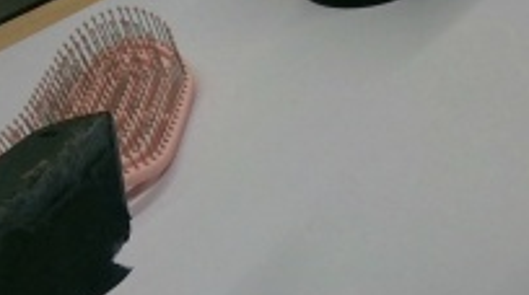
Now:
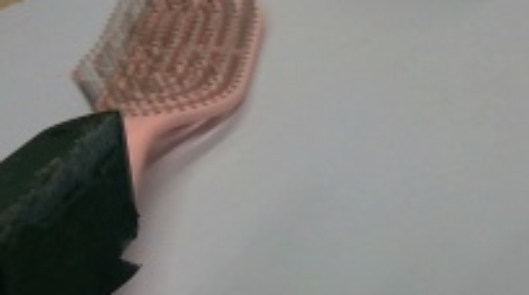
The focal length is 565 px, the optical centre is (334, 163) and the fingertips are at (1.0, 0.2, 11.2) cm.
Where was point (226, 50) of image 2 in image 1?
[155, 114]
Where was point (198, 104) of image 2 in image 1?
[127, 169]
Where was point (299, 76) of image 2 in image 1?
[229, 137]
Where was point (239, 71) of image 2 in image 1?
[167, 135]
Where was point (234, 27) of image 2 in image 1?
[164, 91]
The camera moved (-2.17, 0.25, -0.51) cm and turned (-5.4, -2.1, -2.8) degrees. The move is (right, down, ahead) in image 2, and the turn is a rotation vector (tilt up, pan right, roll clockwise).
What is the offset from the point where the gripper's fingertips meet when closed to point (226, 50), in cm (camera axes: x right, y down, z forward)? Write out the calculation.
Same point in image 1: (155, 114)
Lens distortion: small
Corrected for the turn = (155, 114) rotated by (5.4, 2.1, 2.8) degrees = (179, 52)
Disparity in x = 179 - 226 = -47 px
Pixels from centre = 179 - 334 = -155 px
Depth = (focal length · move right - pixels from centre · move ahead) / disparity = (565 · (-2.17) - (-155) · (-0.51)) / (-47) = (-1226.05 - 79.05) / (-47) = -1305.1 / (-47) = 27.8 cm
Right of the camera = (x - centre x) · depth / focal length = (226 - 334) · 27.8 / 565 = -5.3 cm
Down from the camera = (y - centre y) · depth / focal length = (50 - 163) · 27.8 / 565 = -5.6 cm
Offset = (right, down, depth) - fingertips = (-5.3, -5.6, 27.8) - (1.0, 0.2, 11.2) = (-6.3, -5.8, 16.6) cm
Would the fingertips close on that exact spot? no
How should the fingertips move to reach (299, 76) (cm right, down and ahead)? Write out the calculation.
Same point in image 1: (229, 137)
Lens distortion: small
Corrected for the turn = (229, 137) rotated by (5.4, 2.1, 2.8) degrees = (252, 79)
Disparity in x = 252 - 299 = -47 px
Pixels from centre = 252 - 334 = -82 px
Depth = (focal length · move right - pixels from centre · move ahead) / disparity = (565 · (-2.17) - (-82) · (-0.51)) / (-47) = (-1226.05 - 41.82) / (-47) = -1267.87 / (-47) = 27.0 cm
Right of the camera = (x - centre x) · depth / focal length = (299 - 334) · 27.0 / 565 = -1.7 cm
Down from the camera = (y - centre y) · depth / focal length = (76 - 163) · 27.0 / 565 = -4.2 cm
Offset = (right, down, depth) - fingertips = (-1.7, -4.2, 27.0) - (1.0, 0.2, 11.2) = (-2.7, -4.4, 15.8) cm
Would the fingertips close on that exact spot? no
